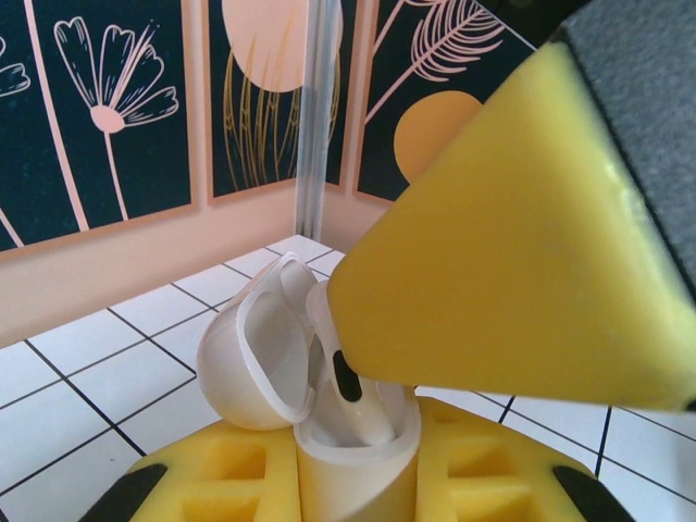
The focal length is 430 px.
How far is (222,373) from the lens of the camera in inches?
2.51

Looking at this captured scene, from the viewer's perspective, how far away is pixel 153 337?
54.3cm

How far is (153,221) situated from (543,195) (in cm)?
65.9

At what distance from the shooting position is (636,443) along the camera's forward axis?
1.549ft

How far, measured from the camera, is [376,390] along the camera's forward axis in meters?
0.068

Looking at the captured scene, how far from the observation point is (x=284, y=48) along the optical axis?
721 millimetres

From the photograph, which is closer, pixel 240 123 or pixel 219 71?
pixel 219 71

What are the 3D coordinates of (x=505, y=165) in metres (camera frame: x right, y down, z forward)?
(0.016, -0.010, 0.042)

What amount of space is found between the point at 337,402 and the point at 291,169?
80.8cm

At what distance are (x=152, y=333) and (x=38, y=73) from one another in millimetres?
317

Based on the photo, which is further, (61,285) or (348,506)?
(61,285)

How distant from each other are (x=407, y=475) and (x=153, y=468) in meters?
0.037

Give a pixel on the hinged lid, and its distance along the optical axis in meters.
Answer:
(257, 358), 0.067 meters

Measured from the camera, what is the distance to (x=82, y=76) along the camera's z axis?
19.10 inches

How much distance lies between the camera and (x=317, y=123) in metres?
0.818

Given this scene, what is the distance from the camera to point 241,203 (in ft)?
2.490

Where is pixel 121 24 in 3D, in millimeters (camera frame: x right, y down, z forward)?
(-265, -282, 502)

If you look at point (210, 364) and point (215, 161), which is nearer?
point (210, 364)
